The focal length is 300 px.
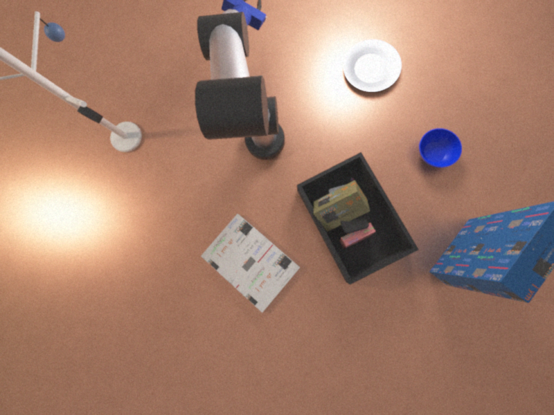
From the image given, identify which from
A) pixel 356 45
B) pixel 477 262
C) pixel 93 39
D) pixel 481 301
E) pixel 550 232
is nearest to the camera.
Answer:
pixel 550 232

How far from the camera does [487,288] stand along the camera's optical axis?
24.13 inches

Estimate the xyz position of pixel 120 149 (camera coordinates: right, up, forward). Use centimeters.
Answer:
(-50.2, 18.7, 95.8)

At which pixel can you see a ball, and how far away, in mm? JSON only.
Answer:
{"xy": [55, 32], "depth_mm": 686}

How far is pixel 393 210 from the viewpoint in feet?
2.60

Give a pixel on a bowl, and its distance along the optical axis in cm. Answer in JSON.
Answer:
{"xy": [440, 148], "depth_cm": 87.9}

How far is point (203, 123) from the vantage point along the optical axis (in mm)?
458

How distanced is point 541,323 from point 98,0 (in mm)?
1720

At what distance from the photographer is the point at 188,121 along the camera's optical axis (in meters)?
0.97

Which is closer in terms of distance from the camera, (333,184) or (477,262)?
(477,262)

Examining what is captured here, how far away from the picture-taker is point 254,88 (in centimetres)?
44.1

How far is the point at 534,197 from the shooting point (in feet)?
2.75

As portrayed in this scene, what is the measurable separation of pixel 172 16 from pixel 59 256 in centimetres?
88.1

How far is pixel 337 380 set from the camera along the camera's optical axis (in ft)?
2.66

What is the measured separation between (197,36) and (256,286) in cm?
84.8

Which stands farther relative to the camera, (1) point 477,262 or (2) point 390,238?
(2) point 390,238

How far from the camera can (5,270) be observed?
94.3 centimetres

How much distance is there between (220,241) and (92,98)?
66.6 cm

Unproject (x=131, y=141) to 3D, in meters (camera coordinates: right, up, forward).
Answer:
(-0.464, 0.212, 0.958)

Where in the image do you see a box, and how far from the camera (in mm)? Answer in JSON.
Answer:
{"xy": [356, 236], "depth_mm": 793}
